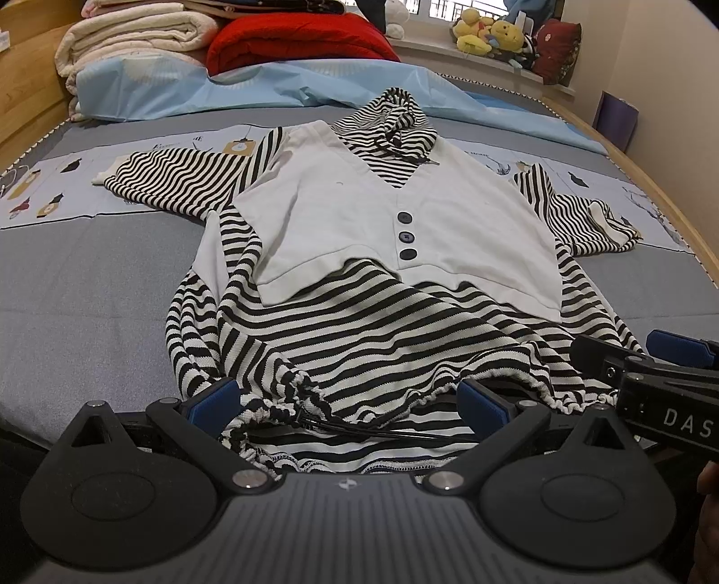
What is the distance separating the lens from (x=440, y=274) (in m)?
0.37

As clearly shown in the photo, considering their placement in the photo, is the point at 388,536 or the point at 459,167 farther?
the point at 459,167

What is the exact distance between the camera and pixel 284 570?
0.123 ft

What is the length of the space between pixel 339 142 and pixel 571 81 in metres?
1.45

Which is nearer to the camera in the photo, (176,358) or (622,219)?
(176,358)

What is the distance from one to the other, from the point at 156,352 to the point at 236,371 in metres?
0.10

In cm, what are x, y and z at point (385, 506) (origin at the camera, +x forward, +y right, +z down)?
(5.3, 0.6, 3.8)

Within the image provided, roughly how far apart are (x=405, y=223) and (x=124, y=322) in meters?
0.36

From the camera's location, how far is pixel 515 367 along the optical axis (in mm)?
238

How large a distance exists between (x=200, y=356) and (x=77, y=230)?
0.40m

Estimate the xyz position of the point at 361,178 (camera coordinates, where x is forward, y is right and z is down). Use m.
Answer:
(0.508, 0.017, -0.200)

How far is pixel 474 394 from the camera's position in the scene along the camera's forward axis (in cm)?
11.8

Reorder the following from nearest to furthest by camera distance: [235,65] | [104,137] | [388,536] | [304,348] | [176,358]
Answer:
[388,536] → [176,358] → [304,348] → [104,137] → [235,65]

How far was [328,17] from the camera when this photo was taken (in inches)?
27.58

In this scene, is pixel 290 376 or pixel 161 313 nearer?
pixel 290 376

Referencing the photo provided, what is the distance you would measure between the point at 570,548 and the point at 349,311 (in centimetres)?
29.6

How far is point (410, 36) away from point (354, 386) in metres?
1.61

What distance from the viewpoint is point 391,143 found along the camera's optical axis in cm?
60.0

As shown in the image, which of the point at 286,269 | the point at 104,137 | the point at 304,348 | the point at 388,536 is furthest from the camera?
the point at 104,137

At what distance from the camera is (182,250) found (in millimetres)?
375

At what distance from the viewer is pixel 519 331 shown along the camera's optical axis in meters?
0.31

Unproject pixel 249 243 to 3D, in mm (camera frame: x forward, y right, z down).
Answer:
(343, -109, -64)

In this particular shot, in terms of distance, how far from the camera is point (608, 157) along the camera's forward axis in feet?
2.78
